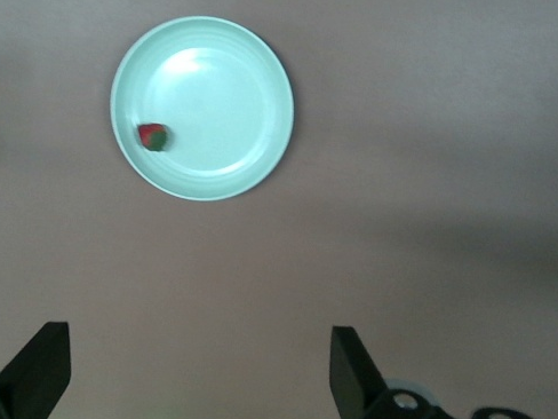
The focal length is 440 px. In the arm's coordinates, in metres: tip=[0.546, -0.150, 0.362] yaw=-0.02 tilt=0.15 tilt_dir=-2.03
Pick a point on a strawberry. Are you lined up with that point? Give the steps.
Strawberry: pixel (152, 133)
Spot straight below the gripper: (238, 170)
Offset right in the picture ≈ -0.093 m
Offset up in the picture ≈ 0.045 m
Picture right, in the arm's axes = (cos(yaw), sin(yaw)) = (cos(-0.02), sin(-0.02)) = (1.000, -0.020)
Picture up, in the arm's axes = (-sin(yaw), cos(yaw)) = (0.020, 1.000)
Move = offset right · picture right + offset up · picture up = -0.093 · (1.000, -0.020) + 0.045 · (0.020, 1.000) = (-0.092, 0.047) m
New position = tip + move = (0.546, -0.150) + (-0.092, 0.047) = (0.454, -0.103) m
Length of the move = √((-0.092)² + 0.047²) = 0.103 m
Lined up (within 0.02 m)? 0.103 ≥ 0.02, so no
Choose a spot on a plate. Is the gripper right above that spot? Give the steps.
Plate: pixel (200, 76)
Spot straight below the gripper: (238, 170)
Offset right in the picture ≈ -0.040 m
Offset up in the picture ≈ 0.106 m
Picture right, in the arm's axes = (cos(yaw), sin(yaw)) = (cos(-0.02), sin(-0.02)) = (1.000, -0.020)
Picture up, in the arm's axes = (-sin(yaw), cos(yaw)) = (0.020, 1.000)
Move = offset right · picture right + offset up · picture up = -0.040 · (1.000, -0.020) + 0.106 · (0.020, 1.000) = (-0.038, 0.107) m
New position = tip + move = (0.546, -0.150) + (-0.038, 0.107) = (0.508, -0.043) m
Length of the move = √((-0.038)² + 0.107²) = 0.114 m
Lined up (within 0.02 m)? 0.114 ≥ 0.02, so no
